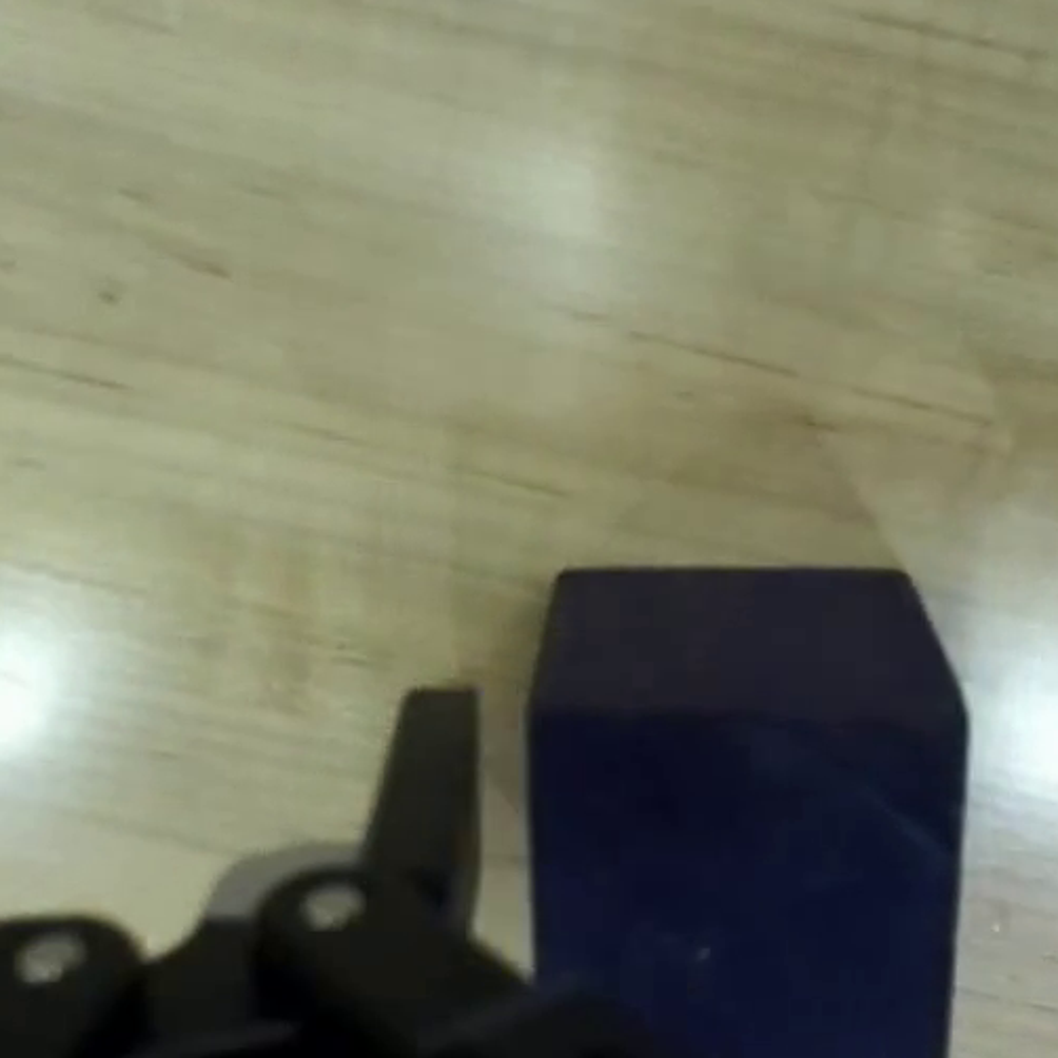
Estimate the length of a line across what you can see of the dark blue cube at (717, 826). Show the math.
Physical size ~ 4.8 cm
Edge pixels: (530, 823), (962, 831)
Apparent size = sqrt((962 - 530)**2 + (831 - 823)**2) = 432 px
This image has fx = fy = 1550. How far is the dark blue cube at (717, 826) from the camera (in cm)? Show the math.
Depth = focal length * physical size / apparent size = 1550 * 4.8 / 432 = 17.2 cm
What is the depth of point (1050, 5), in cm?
19.5
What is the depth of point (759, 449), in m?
0.214
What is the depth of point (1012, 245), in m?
0.204
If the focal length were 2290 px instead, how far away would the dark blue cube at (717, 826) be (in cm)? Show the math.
Depth = focal length * physical size / apparent size = 2290 * 4.8 / 432 = 25.4 cm
